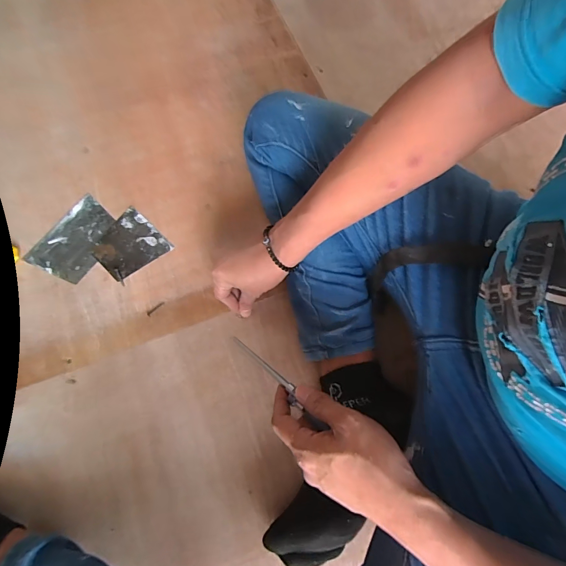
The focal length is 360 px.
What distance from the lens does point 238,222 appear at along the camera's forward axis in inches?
22.91

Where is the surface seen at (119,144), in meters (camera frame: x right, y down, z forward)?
(-0.283, -0.240, 0.615)

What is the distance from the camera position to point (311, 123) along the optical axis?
44.1 cm

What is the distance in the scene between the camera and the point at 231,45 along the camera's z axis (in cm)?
70.5

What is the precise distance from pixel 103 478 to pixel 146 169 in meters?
0.47

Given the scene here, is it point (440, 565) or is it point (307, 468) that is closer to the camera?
point (440, 565)

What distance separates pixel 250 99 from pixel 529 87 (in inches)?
20.75

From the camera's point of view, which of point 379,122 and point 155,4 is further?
point 155,4

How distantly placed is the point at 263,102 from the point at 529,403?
1.463 ft

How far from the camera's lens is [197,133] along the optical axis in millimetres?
629

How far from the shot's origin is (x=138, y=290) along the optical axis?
21.15 inches

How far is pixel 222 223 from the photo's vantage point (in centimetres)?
58.0

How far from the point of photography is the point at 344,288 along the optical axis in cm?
46.0

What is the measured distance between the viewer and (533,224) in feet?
0.94

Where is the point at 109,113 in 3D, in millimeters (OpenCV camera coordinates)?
(-311, -303, 636)

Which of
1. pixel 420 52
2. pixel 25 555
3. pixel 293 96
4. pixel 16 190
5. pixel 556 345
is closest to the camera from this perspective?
pixel 556 345

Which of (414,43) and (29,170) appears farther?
(414,43)

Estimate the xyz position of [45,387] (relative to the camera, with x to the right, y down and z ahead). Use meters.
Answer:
(-0.326, 0.144, 0.488)

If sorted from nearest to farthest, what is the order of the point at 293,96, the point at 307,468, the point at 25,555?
the point at 307,468, the point at 25,555, the point at 293,96

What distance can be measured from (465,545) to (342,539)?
8.09 inches

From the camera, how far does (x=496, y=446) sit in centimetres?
31.5

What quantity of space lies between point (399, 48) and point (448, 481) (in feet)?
2.46

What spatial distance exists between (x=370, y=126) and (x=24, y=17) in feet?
2.61
